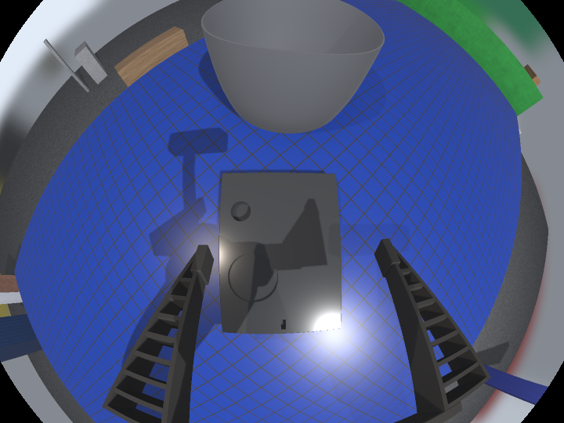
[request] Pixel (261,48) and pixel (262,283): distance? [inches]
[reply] 8
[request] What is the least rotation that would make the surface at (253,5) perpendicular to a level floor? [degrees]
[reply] 1
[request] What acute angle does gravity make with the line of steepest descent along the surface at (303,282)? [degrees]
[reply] 90
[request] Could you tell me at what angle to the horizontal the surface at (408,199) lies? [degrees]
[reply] 0
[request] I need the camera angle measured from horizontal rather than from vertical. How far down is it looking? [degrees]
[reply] 78
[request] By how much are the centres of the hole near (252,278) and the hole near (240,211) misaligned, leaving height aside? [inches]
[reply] 3
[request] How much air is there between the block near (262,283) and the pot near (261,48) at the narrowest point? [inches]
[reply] 2
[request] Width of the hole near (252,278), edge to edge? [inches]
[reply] 2
